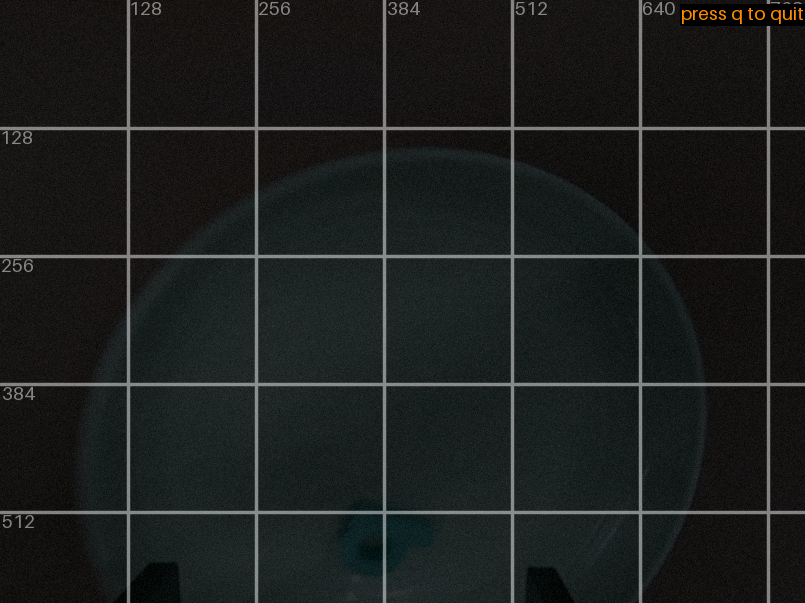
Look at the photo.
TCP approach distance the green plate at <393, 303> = 3.1 centimetres.
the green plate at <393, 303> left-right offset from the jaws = Right: 1.0 centimetres.
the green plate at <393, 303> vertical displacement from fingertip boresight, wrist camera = Up: 7.6 centimetres.
